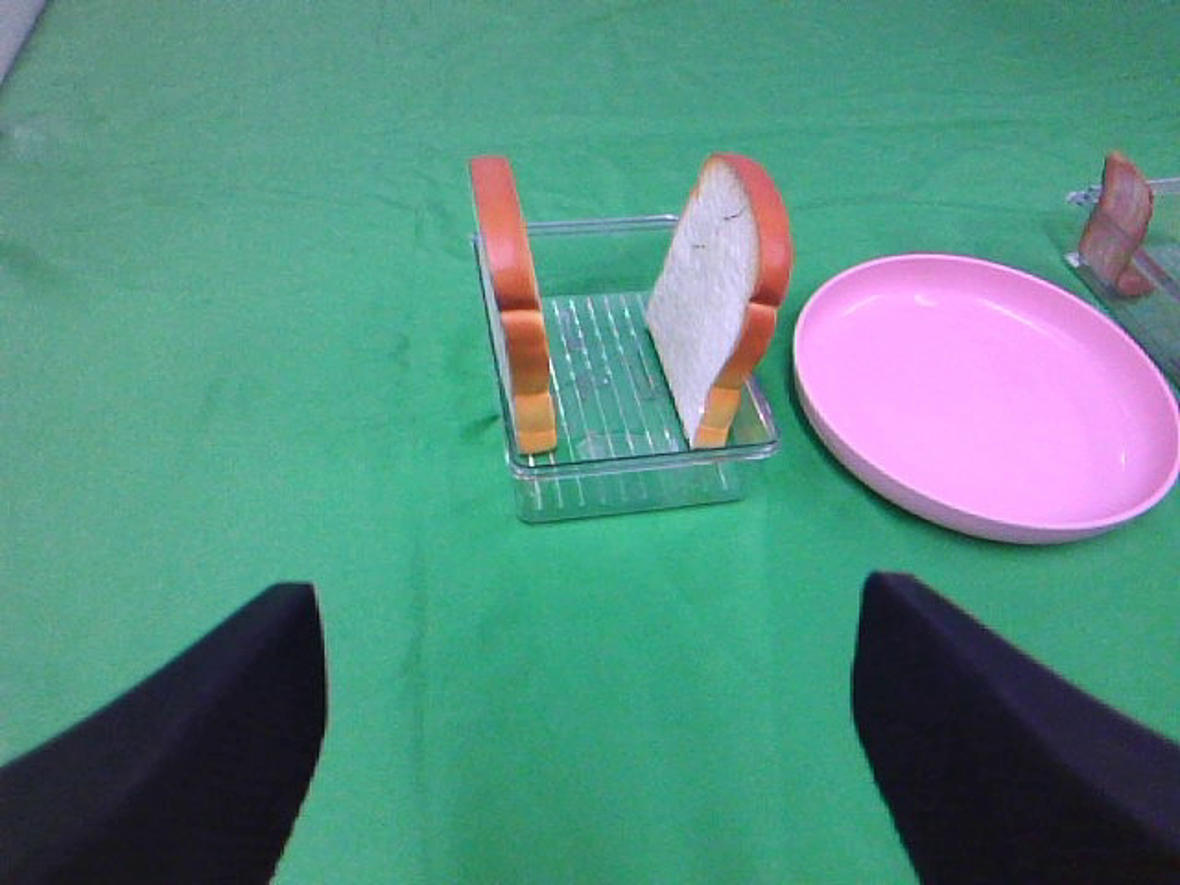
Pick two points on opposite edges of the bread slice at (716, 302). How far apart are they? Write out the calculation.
Physical span ≈ 13.7 cm
Edge pixels: (677, 412), (764, 171)
Apparent span = sqrt((764 - 677)^2 + (412 - 171)^2) = 256 px
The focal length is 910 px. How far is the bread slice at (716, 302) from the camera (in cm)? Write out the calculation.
Depth = focal length * physical span / apparent span = 910 * 13.7 / 256 = 48.7 cm
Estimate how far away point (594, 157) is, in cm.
68.5
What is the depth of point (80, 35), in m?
0.752
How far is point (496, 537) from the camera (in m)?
0.446
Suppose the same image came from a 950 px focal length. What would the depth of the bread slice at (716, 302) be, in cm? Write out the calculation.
Depth = focal length * physical span / apparent span = 950 * 13.7 / 256 = 50.8 cm
